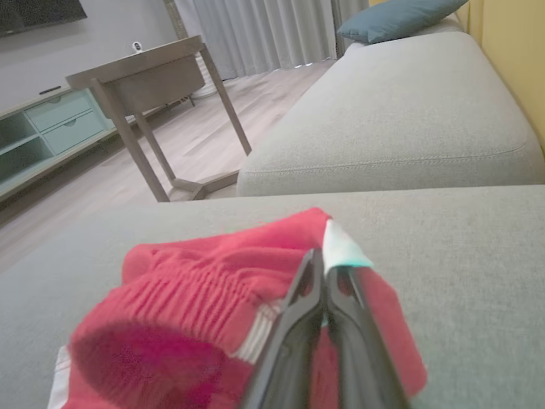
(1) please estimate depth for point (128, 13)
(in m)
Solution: 3.035 meters
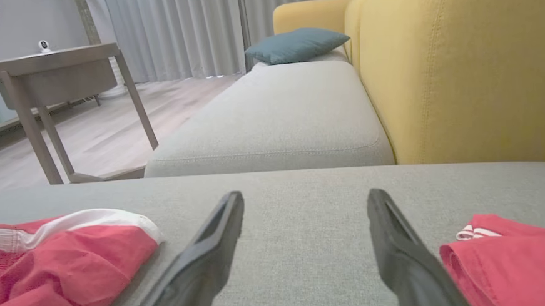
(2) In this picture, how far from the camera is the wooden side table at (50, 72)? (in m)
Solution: 1.032 meters
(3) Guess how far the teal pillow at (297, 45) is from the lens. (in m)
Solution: 1.682 meters
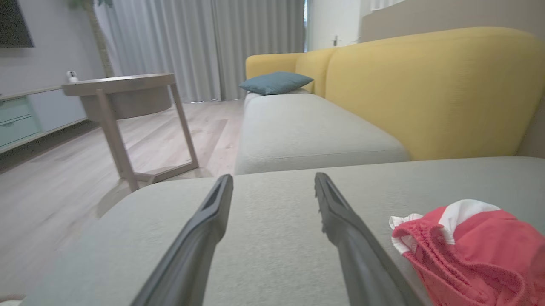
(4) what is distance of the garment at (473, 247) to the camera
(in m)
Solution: 0.197 meters
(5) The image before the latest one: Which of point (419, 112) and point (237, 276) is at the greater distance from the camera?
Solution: Point (419, 112)
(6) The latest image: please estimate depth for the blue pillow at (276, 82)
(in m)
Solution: 1.654 meters
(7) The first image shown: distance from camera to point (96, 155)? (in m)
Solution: 2.618 meters
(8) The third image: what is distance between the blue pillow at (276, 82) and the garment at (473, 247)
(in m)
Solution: 1.635 meters
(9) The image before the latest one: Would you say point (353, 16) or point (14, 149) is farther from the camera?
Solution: Point (14, 149)
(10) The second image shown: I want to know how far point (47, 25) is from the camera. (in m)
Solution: 3.018 meters
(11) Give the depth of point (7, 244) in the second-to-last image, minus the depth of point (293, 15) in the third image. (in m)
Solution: -2.945 meters
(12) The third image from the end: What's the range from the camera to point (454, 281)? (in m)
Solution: 0.203 meters
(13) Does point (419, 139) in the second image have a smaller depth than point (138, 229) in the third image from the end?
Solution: No
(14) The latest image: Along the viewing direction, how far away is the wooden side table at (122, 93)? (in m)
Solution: 0.804 meters
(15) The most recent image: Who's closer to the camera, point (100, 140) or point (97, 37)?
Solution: Point (100, 140)
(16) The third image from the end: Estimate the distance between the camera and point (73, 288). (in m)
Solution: 0.372 meters
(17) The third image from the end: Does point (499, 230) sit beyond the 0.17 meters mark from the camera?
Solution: Yes
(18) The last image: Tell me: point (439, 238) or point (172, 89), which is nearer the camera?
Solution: Point (439, 238)
